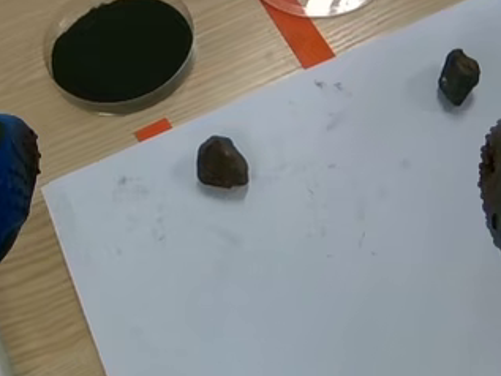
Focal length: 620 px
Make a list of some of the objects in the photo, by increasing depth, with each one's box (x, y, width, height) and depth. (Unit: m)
- dark brown rock: [198, 136, 50, 52]; 0.314 m
- dark brown rock: [438, 49, 42, 57]; 0.323 m
- orange tape strip: [134, 118, 38, 24]; 0.347 m

